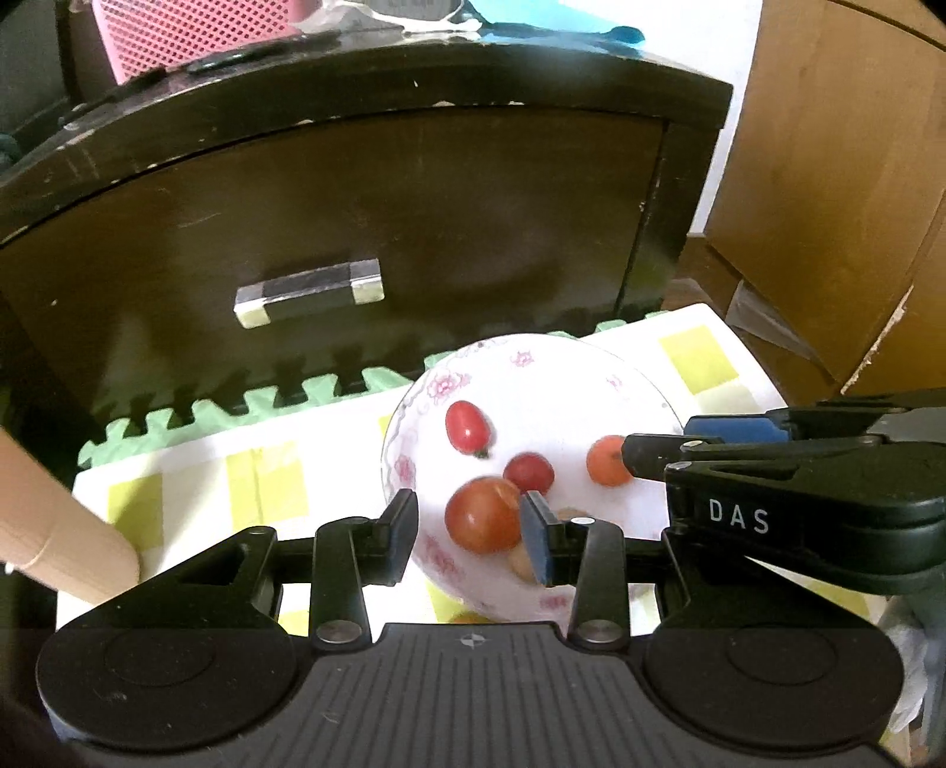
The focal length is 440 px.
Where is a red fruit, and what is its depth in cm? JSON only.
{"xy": [467, 428], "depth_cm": 26.3}
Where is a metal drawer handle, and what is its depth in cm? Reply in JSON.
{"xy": [349, 283], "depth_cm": 24.4}
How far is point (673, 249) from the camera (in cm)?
30.6
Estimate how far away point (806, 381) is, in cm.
62.7
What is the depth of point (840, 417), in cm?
12.2
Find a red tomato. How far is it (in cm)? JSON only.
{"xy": [480, 516], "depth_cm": 21.7}
